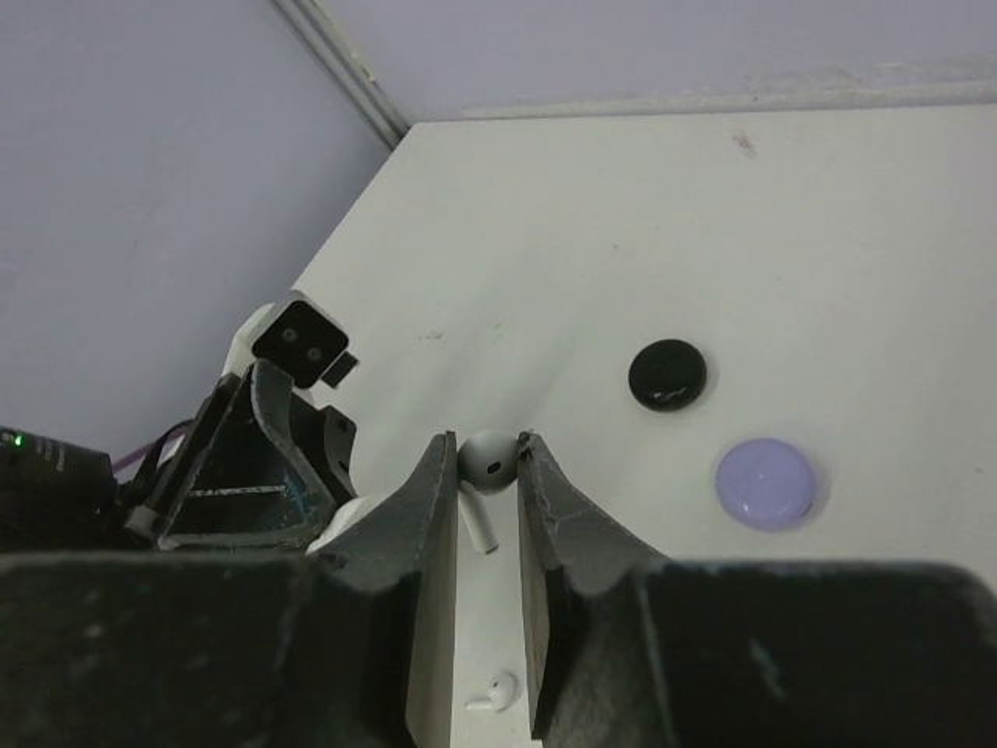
**Suppose I mirror this picture across its horizontal axis. Would the black disc at pixel (670, 366) then appear on the right or left?**
Right.

**Asked which side of the white earbud at pixel (503, 692) the black disc at pixel (670, 366) is on, which answer would be a lie, left or right?**
Left.

**If you rotated this photo by 180 degrees, would the black disc at pixel (670, 366) be the lower of the two, compared with the white earbud at pixel (503, 692)?**
Yes.

